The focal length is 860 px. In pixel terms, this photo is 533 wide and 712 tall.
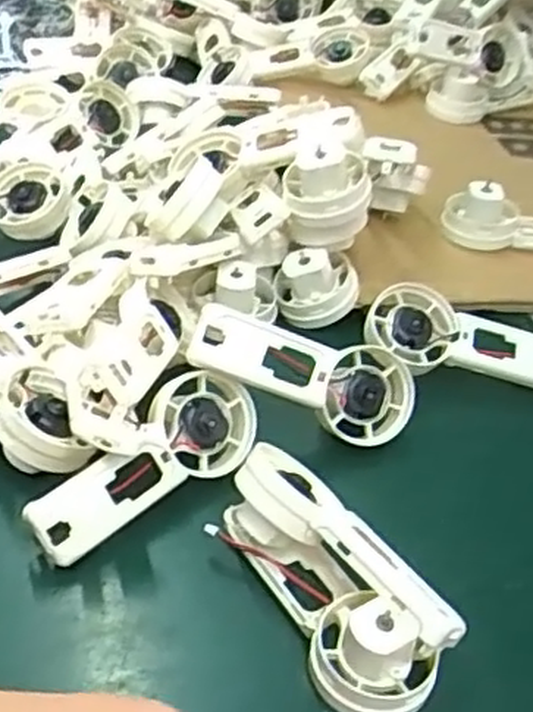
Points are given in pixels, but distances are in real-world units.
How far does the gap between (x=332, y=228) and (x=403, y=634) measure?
0.198 m

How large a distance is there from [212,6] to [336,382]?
38.0cm

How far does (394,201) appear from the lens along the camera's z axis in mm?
457

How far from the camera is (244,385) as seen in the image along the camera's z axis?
335mm

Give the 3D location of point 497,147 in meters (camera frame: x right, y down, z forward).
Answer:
(0.150, -0.136, 0.568)

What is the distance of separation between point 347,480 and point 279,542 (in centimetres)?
4.0

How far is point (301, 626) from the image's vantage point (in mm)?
282

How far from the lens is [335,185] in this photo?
387 mm

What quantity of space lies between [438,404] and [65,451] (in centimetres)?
16.4

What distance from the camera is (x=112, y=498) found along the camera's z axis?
0.301 metres

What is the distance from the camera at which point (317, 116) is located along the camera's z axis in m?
0.425

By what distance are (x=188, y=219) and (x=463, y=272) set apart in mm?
149

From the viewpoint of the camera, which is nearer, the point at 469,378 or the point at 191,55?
the point at 469,378

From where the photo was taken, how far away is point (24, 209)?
0.440 metres

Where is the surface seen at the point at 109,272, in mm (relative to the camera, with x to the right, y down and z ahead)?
(-67, -35, 371)

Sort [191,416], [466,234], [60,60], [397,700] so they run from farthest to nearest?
[60,60]
[466,234]
[191,416]
[397,700]

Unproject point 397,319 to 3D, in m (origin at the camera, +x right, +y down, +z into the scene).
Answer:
(0.058, -0.016, 0.384)

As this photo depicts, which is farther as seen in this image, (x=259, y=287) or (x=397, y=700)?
(x=259, y=287)

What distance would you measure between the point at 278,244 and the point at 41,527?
0.593ft

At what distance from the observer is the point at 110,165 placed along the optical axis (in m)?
0.485

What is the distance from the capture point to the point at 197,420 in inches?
12.81

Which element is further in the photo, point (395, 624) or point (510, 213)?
point (510, 213)

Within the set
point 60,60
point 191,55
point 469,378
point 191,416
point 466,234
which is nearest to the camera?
point 191,416
